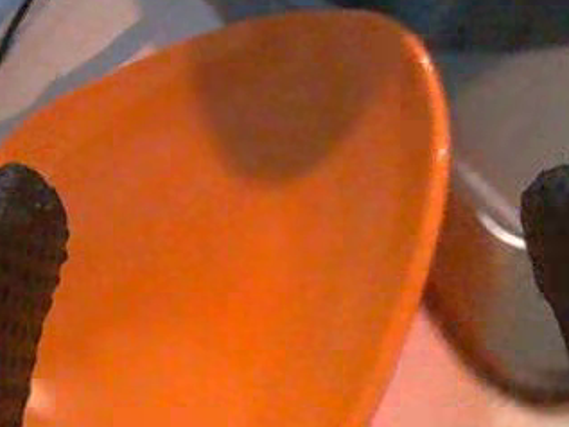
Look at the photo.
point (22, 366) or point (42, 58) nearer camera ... Point (22, 366).
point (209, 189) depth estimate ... 22.5 cm.
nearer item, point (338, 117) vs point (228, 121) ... Point (338, 117).
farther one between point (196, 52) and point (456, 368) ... Point (196, 52).
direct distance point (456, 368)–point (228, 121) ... 11.5 cm.
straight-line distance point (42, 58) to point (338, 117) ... 27.9 cm.
